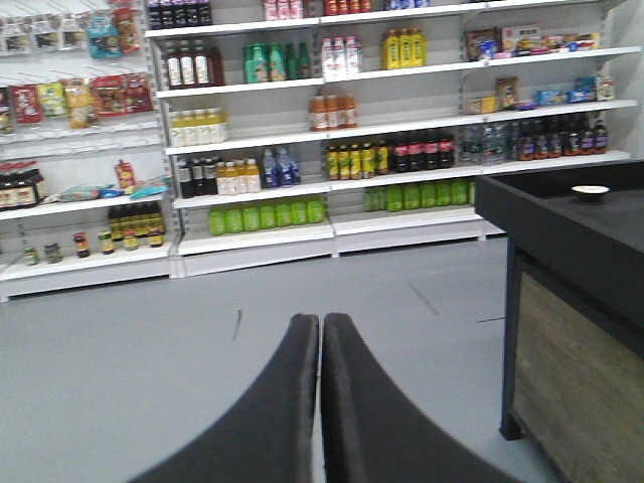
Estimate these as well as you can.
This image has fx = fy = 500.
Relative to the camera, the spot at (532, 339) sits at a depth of 122 cm.
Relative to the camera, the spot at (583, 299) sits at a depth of 100 cm.
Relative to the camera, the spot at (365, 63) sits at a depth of 303 cm.
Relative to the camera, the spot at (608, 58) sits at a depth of 323 cm.
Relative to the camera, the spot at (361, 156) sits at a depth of 299 cm.
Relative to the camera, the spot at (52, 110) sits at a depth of 290 cm.
